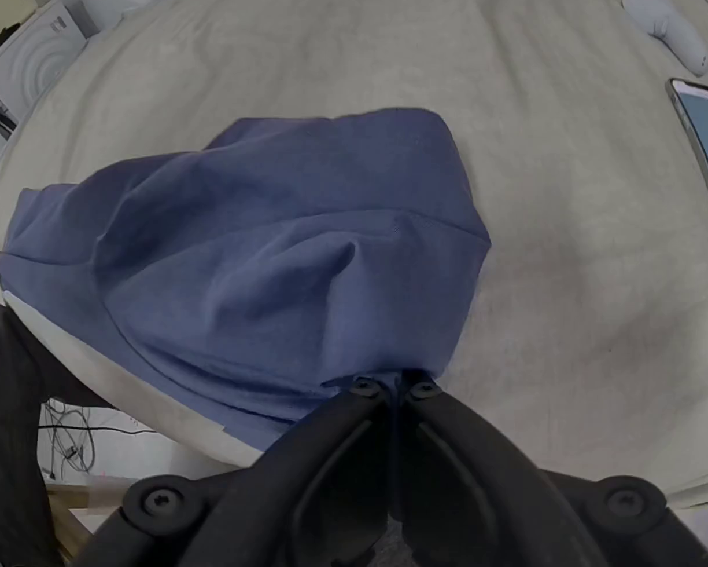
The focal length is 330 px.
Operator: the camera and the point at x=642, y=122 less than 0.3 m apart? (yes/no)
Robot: Yes
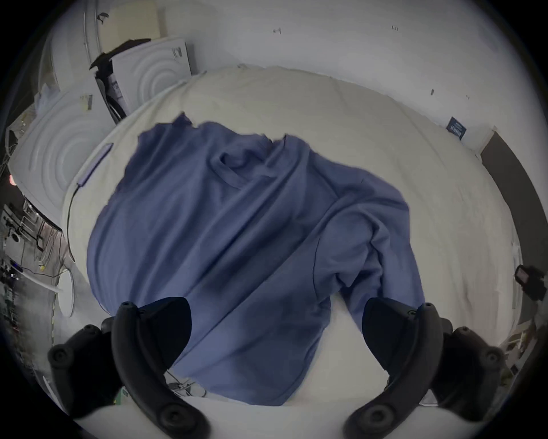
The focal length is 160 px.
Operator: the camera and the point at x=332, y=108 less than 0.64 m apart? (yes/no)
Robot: Yes
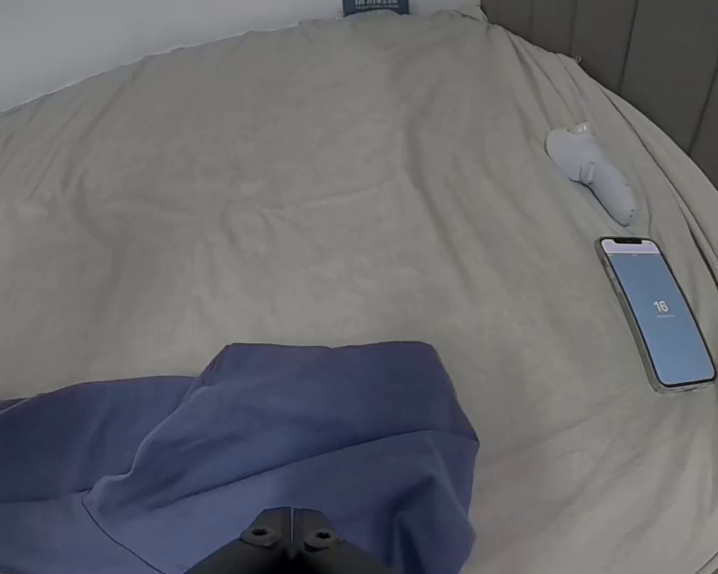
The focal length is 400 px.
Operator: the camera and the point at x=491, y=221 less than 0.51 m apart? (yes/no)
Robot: Yes
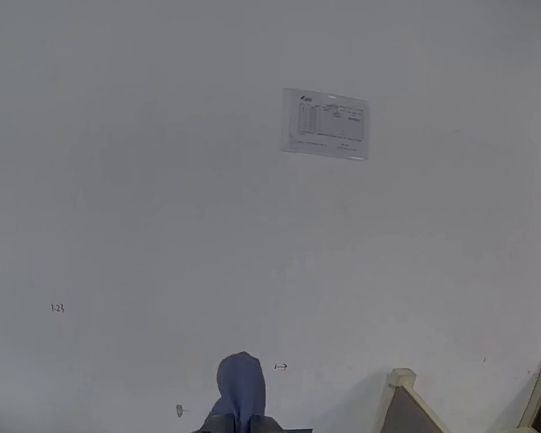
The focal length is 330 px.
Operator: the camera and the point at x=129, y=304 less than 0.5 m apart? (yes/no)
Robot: No
